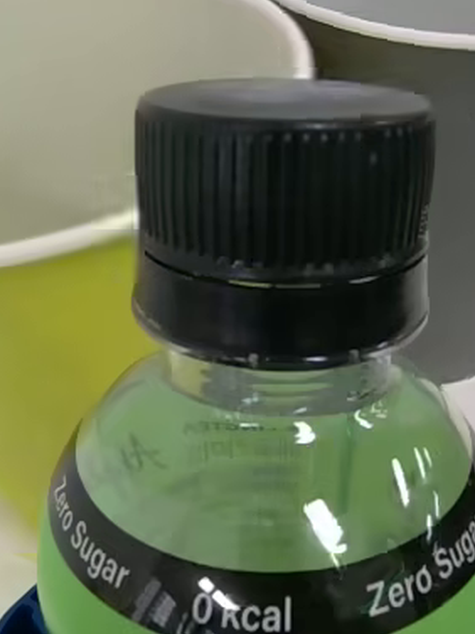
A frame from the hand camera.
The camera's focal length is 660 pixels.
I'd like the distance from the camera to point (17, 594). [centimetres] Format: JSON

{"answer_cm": 34.0}

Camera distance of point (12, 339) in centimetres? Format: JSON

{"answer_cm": 19.8}

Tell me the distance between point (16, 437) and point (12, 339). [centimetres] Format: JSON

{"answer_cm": 6.3}

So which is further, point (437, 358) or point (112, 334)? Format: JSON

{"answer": "point (437, 358)"}

